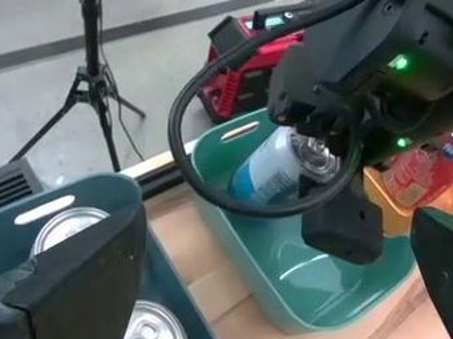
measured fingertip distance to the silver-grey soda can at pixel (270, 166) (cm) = 25.3
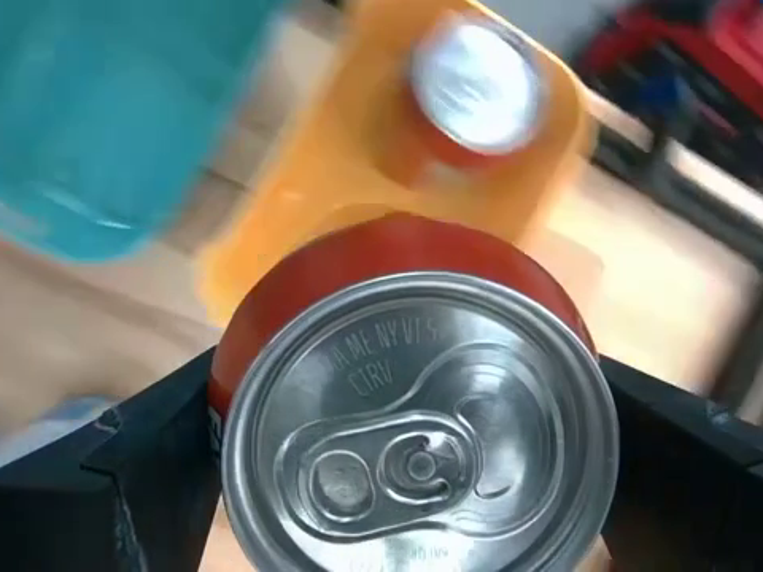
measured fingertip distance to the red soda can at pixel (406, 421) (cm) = 3.7
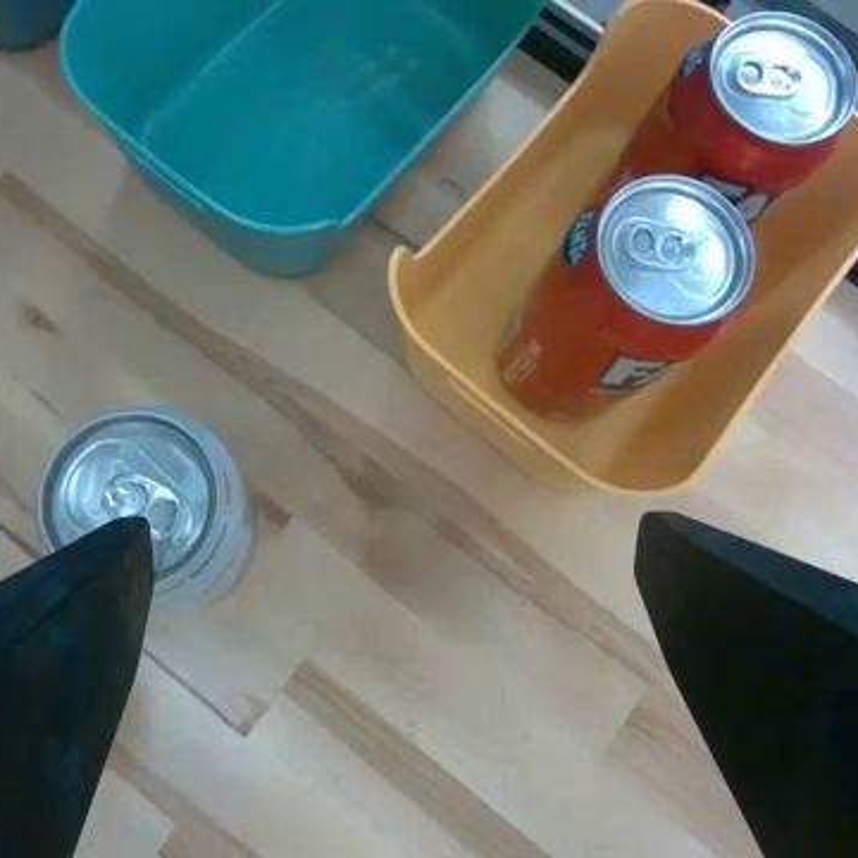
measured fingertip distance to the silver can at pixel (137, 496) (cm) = 14.5
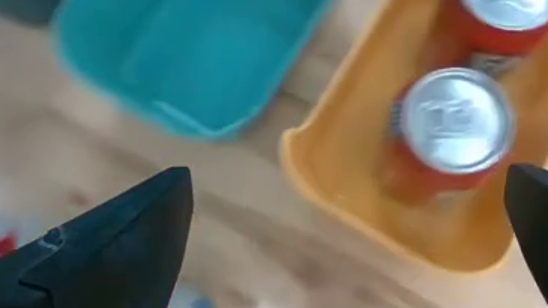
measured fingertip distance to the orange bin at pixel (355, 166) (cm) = 25.4
